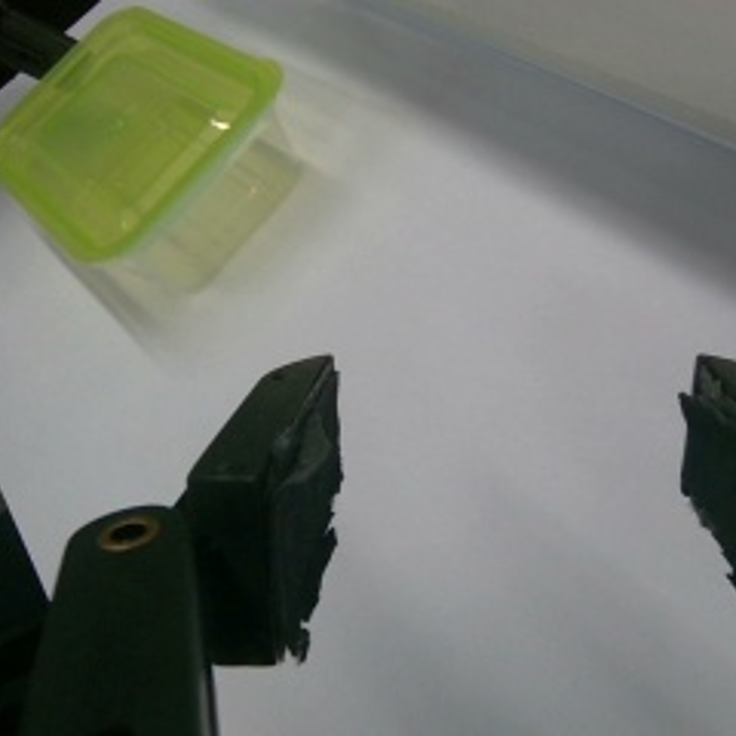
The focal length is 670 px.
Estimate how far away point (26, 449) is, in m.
0.297
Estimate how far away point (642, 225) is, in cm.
24.0
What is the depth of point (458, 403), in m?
0.234
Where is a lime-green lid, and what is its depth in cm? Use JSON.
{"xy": [142, 111], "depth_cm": 29.9}
